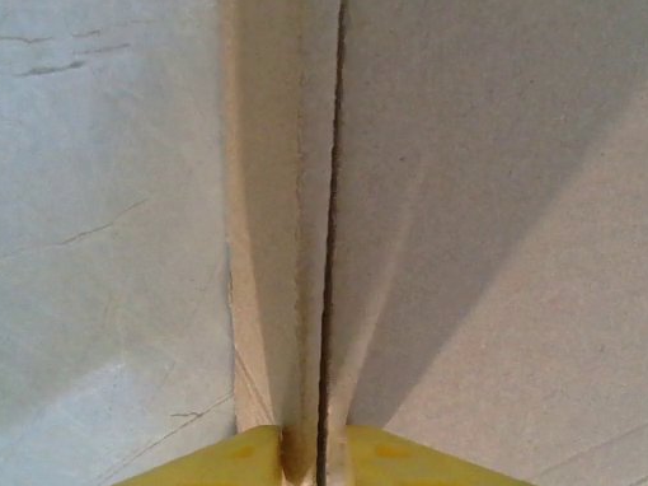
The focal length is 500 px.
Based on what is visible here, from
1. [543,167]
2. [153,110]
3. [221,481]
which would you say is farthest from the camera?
[543,167]

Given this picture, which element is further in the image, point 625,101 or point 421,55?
point 625,101

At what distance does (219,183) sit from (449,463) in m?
0.067

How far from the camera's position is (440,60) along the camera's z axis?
0.087 m

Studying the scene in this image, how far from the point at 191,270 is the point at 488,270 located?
6.4 centimetres

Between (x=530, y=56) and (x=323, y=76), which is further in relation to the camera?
(x=530, y=56)

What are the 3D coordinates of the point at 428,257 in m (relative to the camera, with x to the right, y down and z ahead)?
(0.021, 0.003, 0.099)

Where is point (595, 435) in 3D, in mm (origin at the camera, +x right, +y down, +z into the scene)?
(84, 60, 153)

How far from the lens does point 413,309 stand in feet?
0.327

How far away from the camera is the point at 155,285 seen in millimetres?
99

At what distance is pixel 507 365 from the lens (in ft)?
0.397

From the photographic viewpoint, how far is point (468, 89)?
9.2 centimetres

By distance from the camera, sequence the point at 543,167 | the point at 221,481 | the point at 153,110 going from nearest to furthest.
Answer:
1. the point at 221,481
2. the point at 153,110
3. the point at 543,167

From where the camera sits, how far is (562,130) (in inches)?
4.30

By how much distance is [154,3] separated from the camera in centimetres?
8.4

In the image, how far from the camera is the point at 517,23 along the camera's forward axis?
0.095 metres

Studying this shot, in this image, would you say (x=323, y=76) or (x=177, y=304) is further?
(x=177, y=304)

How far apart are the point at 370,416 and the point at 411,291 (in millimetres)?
27

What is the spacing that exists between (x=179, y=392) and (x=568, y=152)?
0.102m

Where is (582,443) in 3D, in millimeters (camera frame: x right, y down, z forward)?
(79, 61, 151)

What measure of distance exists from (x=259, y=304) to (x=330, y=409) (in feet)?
0.078

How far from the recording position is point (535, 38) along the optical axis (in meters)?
0.098

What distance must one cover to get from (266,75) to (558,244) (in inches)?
3.18
